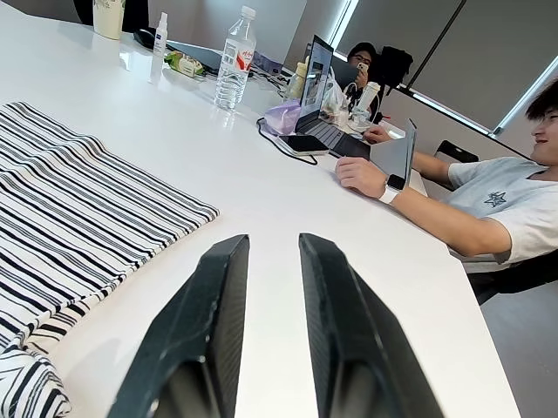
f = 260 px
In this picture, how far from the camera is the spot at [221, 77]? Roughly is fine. 64 cm
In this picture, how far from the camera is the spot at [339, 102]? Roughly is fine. 97 cm
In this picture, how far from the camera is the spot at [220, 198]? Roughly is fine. 37 cm
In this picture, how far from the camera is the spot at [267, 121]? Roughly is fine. 67 cm
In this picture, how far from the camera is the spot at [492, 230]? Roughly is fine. 59 cm
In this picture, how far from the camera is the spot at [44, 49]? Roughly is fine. 51 cm
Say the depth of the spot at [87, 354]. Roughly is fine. 18 cm
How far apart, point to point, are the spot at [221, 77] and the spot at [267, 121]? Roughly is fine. 15 cm
